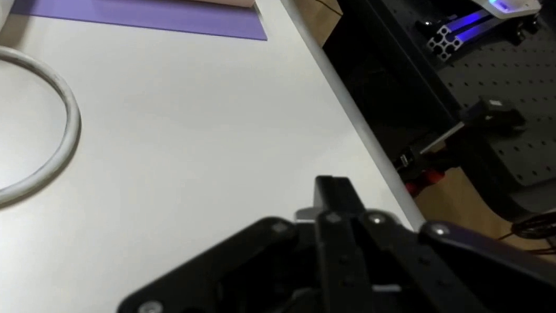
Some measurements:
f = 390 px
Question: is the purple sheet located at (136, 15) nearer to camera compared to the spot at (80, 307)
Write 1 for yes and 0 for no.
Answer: 0

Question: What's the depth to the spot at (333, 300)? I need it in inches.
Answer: Maybe 3.2 in.

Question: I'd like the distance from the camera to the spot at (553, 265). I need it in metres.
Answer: About 0.106 m from the camera.

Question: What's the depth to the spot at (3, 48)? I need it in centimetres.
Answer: Roughly 28.7 cm from the viewpoint.

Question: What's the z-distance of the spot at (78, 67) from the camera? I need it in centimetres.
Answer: Approximately 31.6 cm.

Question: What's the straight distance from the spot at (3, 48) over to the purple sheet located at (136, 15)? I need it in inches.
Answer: Just about 5.0 in.

